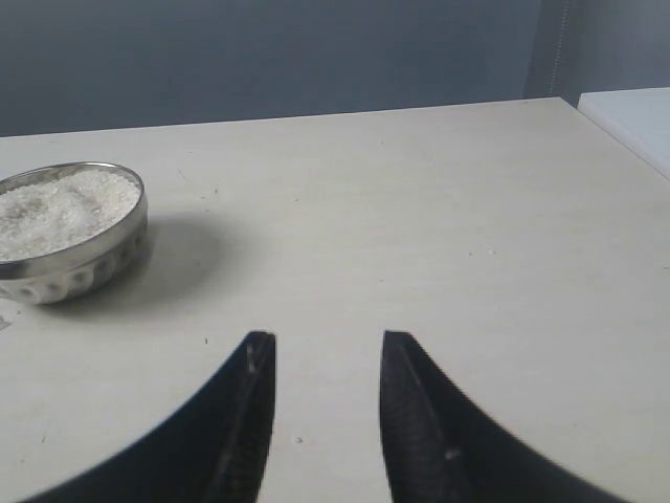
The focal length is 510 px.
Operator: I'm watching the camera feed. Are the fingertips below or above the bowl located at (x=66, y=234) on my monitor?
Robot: In the shot, the fingertips are below the bowl located at (x=66, y=234).
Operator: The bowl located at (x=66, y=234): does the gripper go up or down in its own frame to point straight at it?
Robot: Go down.
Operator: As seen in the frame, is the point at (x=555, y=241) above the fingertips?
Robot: Yes.
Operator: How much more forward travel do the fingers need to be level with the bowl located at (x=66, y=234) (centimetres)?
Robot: Approx. 24.9 centimetres.
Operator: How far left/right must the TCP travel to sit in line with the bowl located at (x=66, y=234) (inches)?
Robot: Best guess: 7.4 inches left.
